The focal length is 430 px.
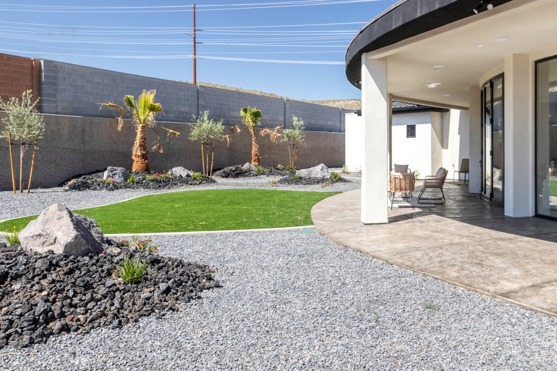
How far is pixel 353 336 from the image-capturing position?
335cm

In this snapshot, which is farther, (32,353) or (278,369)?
(32,353)

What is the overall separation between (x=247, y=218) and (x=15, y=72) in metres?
10.5

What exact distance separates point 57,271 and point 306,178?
1370cm

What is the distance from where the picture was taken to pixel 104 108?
1787 centimetres

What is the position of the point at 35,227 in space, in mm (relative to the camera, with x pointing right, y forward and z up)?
(-2552, 5686, -436)

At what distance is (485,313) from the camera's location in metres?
3.49

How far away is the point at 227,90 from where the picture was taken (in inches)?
826

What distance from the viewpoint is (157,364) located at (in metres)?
3.30

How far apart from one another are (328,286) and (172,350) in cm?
170

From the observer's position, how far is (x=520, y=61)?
7.39m

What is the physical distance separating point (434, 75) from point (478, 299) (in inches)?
289

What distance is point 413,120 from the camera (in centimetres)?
1912

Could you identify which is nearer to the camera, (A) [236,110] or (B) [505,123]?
(B) [505,123]

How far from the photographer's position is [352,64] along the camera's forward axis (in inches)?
352

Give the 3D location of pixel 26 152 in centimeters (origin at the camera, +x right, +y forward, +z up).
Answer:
(-727, 1554, 110)

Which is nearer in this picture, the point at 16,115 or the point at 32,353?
the point at 32,353

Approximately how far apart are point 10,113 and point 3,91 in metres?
1.77

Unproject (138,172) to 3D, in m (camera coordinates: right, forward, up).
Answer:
(-4.70, 17.58, 0.58)

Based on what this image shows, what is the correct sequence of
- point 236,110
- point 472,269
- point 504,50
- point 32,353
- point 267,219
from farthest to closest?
point 236,110, point 267,219, point 504,50, point 472,269, point 32,353

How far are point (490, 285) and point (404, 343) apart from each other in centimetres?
154

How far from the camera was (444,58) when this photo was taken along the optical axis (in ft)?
26.0

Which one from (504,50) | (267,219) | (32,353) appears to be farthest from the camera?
(267,219)
